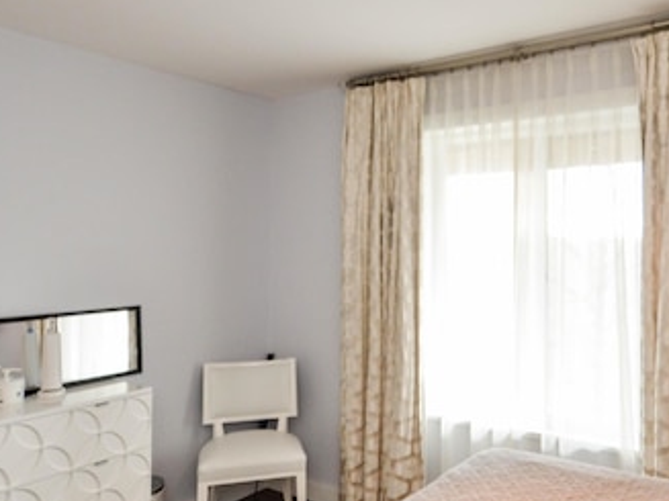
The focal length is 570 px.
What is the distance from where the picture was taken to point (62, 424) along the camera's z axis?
2621mm

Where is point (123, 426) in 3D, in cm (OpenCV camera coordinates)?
(-95, 81, 283)

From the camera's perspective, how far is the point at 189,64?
331 centimetres

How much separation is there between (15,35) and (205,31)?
876 millimetres

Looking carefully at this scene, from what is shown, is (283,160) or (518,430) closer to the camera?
(518,430)

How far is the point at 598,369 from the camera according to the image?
8.58 feet

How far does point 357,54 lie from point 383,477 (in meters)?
2.38

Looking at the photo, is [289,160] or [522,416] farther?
[289,160]

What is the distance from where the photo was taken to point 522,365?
287 centimetres

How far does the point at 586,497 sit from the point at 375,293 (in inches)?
65.4

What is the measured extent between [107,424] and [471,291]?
74.2 inches

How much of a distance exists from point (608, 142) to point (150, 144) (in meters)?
2.47

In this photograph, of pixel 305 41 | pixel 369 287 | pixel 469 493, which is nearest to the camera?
pixel 469 493

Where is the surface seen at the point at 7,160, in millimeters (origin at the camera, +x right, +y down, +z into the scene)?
(-1466, -414, 2853)

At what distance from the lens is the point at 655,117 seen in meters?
2.37

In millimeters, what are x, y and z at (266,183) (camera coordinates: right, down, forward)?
(-434, -467, 4047)

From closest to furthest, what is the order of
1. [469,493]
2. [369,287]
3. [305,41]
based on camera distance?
1. [469,493]
2. [305,41]
3. [369,287]

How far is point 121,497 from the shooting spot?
281cm

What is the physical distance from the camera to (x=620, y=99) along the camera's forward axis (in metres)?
2.54

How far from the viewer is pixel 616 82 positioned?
2.56 metres

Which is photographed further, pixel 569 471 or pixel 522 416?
pixel 522 416

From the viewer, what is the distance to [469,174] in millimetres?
3094

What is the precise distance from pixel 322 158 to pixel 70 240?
1516 millimetres
